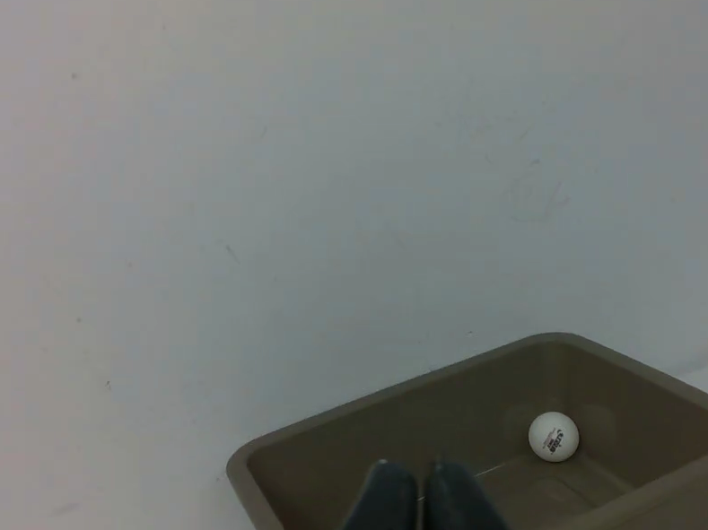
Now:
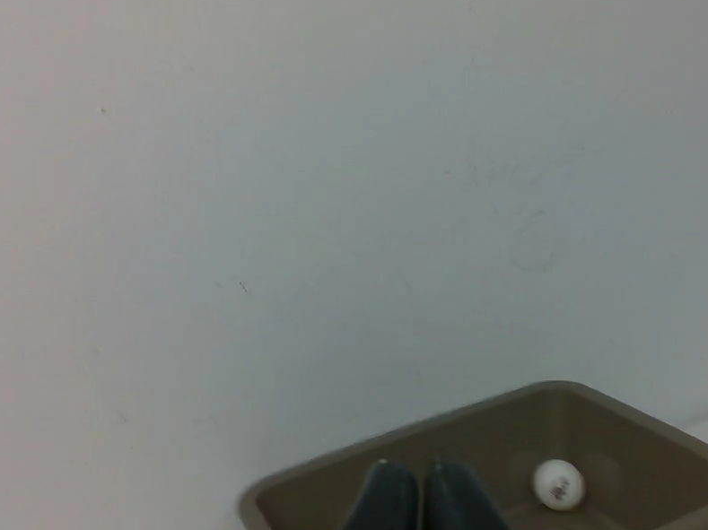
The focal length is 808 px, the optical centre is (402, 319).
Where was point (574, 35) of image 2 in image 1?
out of view
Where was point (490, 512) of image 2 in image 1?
on the gripper
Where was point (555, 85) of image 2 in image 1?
out of view
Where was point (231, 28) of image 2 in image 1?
out of view
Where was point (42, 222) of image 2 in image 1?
out of view
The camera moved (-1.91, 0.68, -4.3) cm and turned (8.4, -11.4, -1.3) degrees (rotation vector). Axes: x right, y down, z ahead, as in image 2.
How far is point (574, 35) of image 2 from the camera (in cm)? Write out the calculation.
Same point in image 1: out of view, so can't triangulate
Depth by eye ≈ 55.4 cm
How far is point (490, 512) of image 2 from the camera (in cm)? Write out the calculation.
Same point in image 1: it moves with the camera, so can't triangulate
Depth by eye ≈ 9.9 cm
